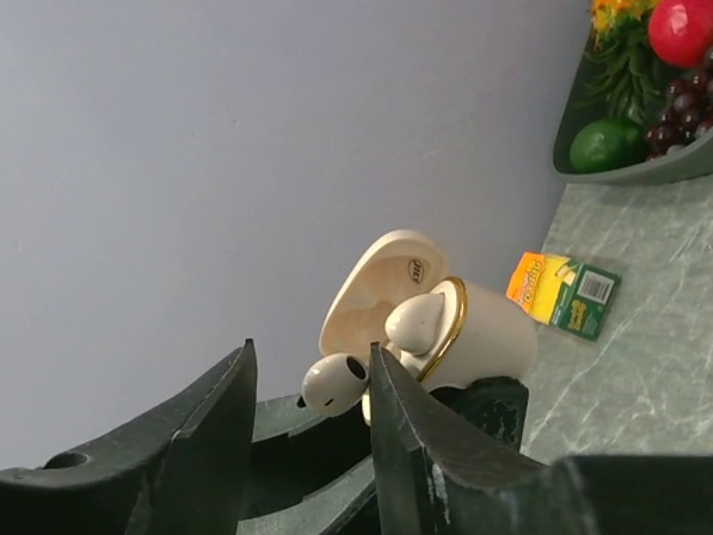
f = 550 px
The surface at 294,388 closer than the surface at 590,393? Yes or no?
No.
Give me the depth of the surface at 236,18. I need it in cm. Answer in a sentence.
The surface at 236,18 appears at a camera distance of 65.4 centimetres.
So how far away from us is the surface at 355,86 in this picture, in cm? Answer in a sentence.
The surface at 355,86 is at a depth of 69.1 centimetres.
In this photo, does the surface at 329,485 lie less than 40 centimetres from the point the shot was taken from? Yes or no?
Yes.
